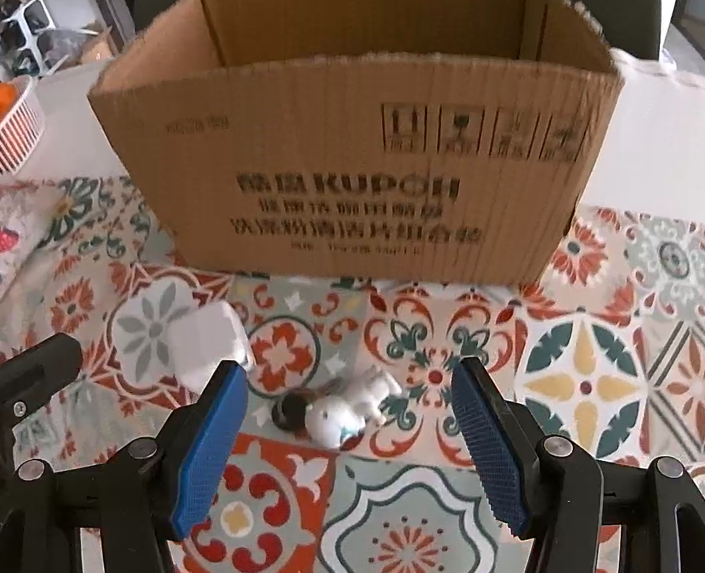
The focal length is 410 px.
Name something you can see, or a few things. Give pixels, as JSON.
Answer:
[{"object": "dark keyring", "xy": [290, 411]}]

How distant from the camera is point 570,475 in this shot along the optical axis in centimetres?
6.6

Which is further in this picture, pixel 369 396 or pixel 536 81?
pixel 369 396

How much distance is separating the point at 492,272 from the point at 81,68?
743 millimetres

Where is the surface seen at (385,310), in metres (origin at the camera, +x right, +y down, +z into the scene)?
(0.020, 0.014, 0.248)

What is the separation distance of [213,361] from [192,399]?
0.042 m

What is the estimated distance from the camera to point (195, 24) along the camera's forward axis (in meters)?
0.225

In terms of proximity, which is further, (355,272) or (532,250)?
(355,272)

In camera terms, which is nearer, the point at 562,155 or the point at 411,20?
the point at 562,155

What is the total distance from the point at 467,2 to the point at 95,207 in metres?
0.361

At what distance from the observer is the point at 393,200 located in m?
0.186

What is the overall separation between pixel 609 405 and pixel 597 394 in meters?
0.011

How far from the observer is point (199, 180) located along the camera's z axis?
188mm

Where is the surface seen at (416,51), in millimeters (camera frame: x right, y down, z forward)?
(46, -164, 251)

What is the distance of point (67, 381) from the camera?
0.118 m

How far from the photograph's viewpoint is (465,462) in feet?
0.648

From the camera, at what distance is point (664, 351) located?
20.8cm

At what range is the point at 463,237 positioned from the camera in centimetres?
20.3
